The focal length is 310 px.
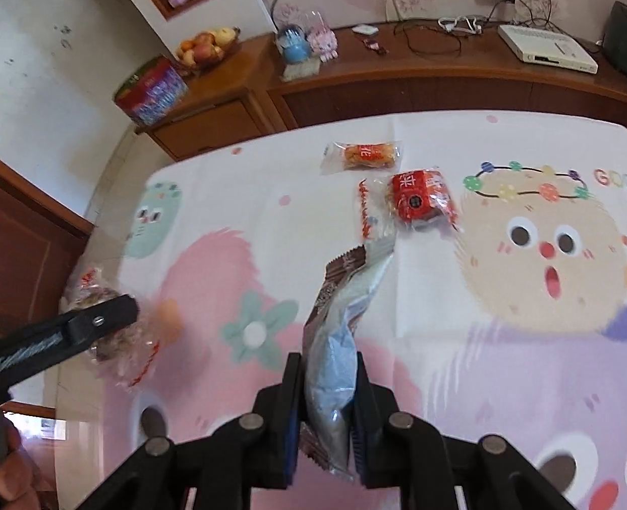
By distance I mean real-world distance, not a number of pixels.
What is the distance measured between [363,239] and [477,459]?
0.207 metres

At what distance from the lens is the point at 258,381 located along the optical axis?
23.2cm

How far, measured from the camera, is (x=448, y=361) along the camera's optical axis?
0.193m

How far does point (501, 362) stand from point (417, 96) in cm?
94.6

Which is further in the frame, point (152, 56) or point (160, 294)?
point (152, 56)

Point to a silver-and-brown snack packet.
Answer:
(335, 338)

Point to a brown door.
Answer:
(10, 247)

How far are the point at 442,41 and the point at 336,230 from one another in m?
1.005

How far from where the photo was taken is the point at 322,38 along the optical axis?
90.9cm

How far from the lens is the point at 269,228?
0.290 meters

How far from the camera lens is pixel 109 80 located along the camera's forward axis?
1.663 meters

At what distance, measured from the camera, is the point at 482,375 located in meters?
0.181

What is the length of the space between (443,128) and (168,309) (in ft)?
1.111

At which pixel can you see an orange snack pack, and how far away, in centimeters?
[363,156], 27.0 centimeters

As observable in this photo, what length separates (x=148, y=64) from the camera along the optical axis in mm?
873

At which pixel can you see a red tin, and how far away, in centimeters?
(151, 90), 79.5 centimeters

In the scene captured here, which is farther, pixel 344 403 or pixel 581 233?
pixel 581 233

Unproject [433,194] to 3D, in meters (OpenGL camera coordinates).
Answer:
(0.091, 0.048, -0.220)

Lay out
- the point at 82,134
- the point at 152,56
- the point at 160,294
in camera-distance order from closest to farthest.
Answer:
the point at 160,294, the point at 82,134, the point at 152,56

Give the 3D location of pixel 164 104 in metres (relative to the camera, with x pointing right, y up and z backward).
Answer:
(-0.498, 0.513, -0.864)

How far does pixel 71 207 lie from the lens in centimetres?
153.8

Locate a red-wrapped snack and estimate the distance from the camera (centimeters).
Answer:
[418,199], 22.0 centimeters

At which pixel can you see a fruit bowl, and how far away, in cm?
[207,47], 84.8 cm
